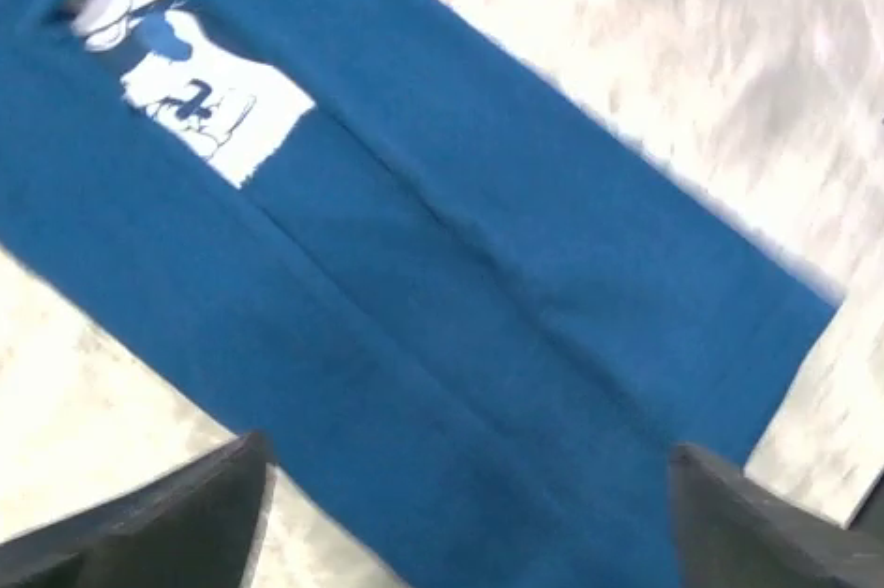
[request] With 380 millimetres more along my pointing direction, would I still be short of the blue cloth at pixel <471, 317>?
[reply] no
